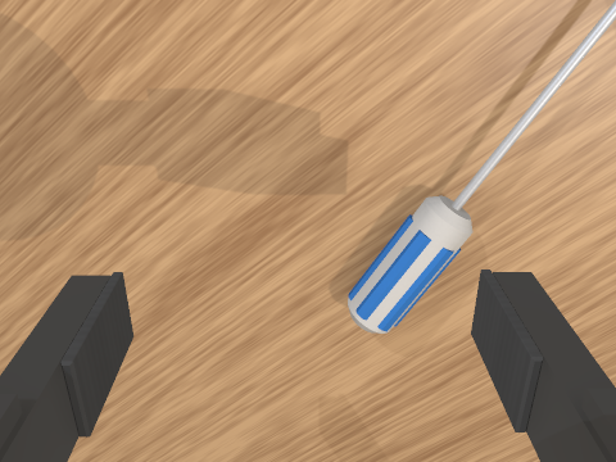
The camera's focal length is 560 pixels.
<question>Any idea how far the screwdriver @ [442, 223] is from the spot at [186, 211]?
[A] 0.178 m
[B] 0.388 m
[C] 0.845 m
[D] 0.082 m</question>
<answer>[D]</answer>
<question>How much deeper does the spot at [293, 336] sit in the image than the spot at [504, 90]?
[A] 0.093 m
[B] 0.043 m</question>
<answer>[B]</answer>
<question>how far away is the spot at [186, 211] from the camera in this shot
[A] 0.085 m
[B] 0.039 m
[C] 0.184 m</question>
<answer>[C]</answer>
